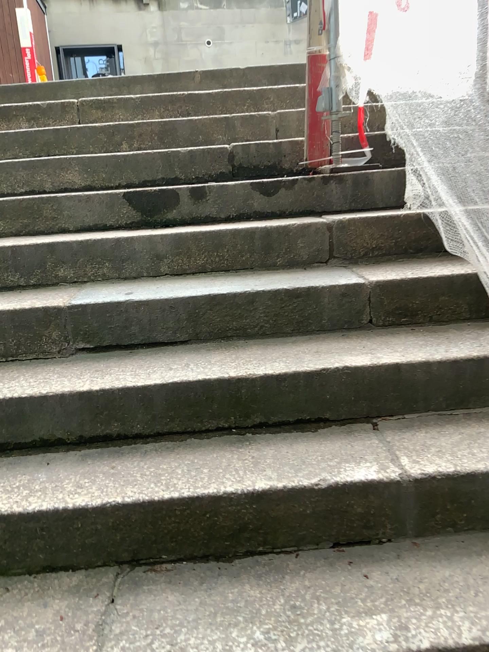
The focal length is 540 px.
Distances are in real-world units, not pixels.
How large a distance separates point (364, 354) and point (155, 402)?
634 mm

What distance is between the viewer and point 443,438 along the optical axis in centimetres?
144

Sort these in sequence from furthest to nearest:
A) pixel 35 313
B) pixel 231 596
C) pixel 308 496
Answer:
pixel 35 313 > pixel 308 496 > pixel 231 596

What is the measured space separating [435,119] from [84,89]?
2370mm

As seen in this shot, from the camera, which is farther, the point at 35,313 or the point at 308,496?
the point at 35,313

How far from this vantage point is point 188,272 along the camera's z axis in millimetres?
2127

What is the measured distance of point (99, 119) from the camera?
307 cm

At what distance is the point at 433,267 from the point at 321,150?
35.7 inches

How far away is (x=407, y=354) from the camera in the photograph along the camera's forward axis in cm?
160

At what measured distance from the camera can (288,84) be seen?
10.7 feet

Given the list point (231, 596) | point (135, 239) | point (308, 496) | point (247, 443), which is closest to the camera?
point (231, 596)

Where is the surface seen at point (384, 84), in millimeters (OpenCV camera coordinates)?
(524, -871, 2002)

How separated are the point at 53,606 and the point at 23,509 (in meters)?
0.23

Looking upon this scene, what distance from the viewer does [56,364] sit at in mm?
1728

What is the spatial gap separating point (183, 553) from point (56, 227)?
5.14ft

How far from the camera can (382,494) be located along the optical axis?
1.30 metres

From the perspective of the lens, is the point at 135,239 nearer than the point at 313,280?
No

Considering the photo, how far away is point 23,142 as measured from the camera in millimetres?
2834

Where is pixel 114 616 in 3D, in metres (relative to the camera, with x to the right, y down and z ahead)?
(-0.27, 0.62, 1.13)

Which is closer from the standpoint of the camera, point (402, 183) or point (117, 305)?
point (117, 305)

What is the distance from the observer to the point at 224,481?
1312 mm

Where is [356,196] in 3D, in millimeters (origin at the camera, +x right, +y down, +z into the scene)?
(516, -559, 2459)

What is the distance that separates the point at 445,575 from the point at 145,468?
75 cm
